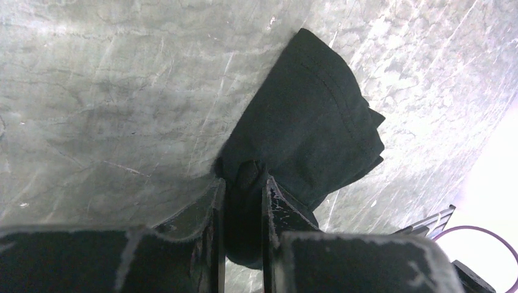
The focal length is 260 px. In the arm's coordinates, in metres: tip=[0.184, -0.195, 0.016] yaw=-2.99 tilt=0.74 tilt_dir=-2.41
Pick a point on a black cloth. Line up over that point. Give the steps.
Black cloth: pixel (305, 130)
Spot straight below the gripper: (236, 170)
Gap right in the picture ~ 0.046 m
Gap up in the picture ~ 0.017 m
Picture right, in the arm's axes = (cos(yaw), sin(yaw)) = (cos(-2.99), sin(-2.99)) = (-0.989, -0.151)
Picture up, in the arm's axes = (-sin(yaw), cos(yaw)) = (0.151, -0.989)
Move = gap right * picture right + gap up * picture up = 0.046 * (-0.989, -0.151) + 0.017 * (0.151, -0.989) = (-0.043, -0.024) m
Goal = tip + move = (0.184, -0.195) + (-0.043, -0.024) = (0.141, -0.219) m
Distance to move = sqrt((-0.043)**2 + (-0.024)**2) = 0.049 m
Lined up already (within 0.02 m)? 0.049 >= 0.02, so no
